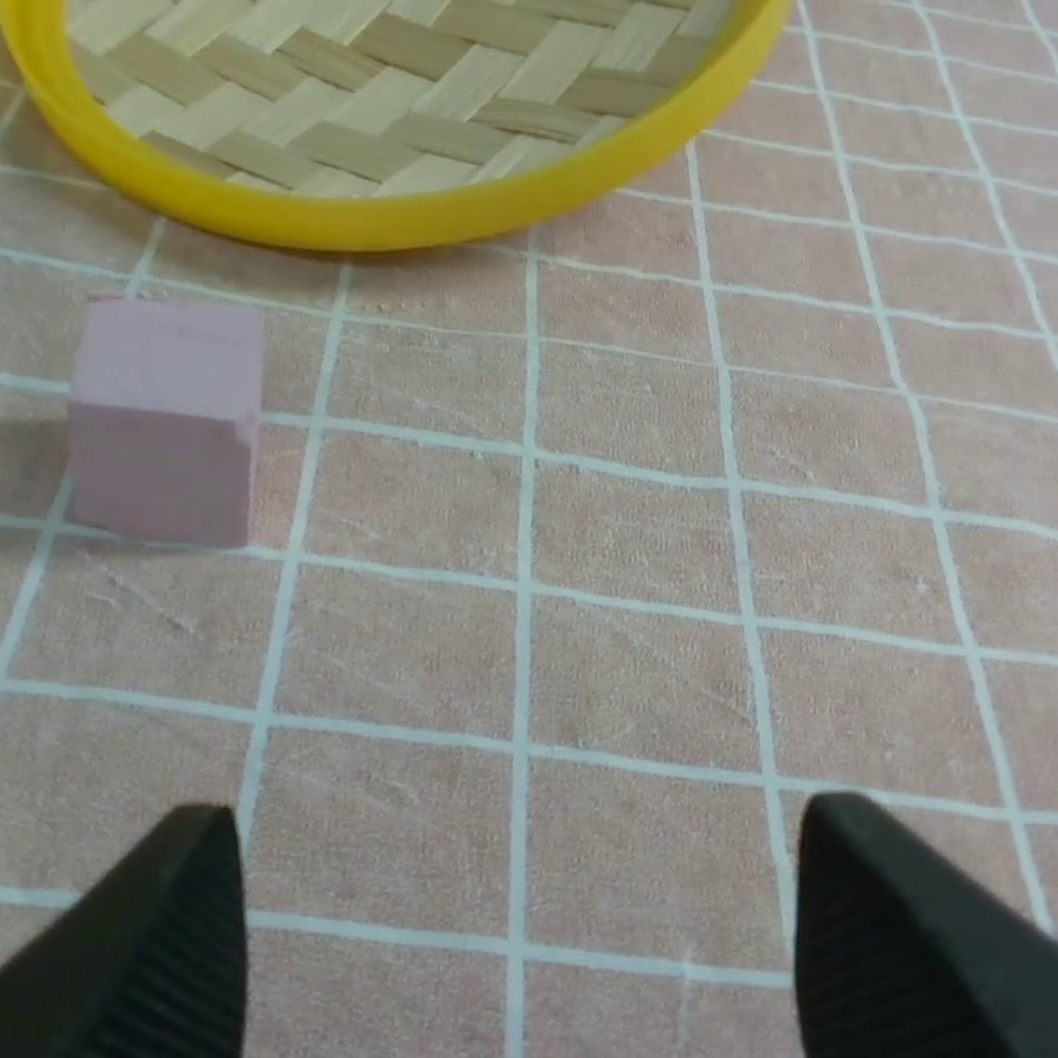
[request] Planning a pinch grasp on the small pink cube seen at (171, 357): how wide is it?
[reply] Just about 0.035 meters.
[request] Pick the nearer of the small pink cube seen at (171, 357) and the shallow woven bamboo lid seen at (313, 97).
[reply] The small pink cube is closer to the camera.
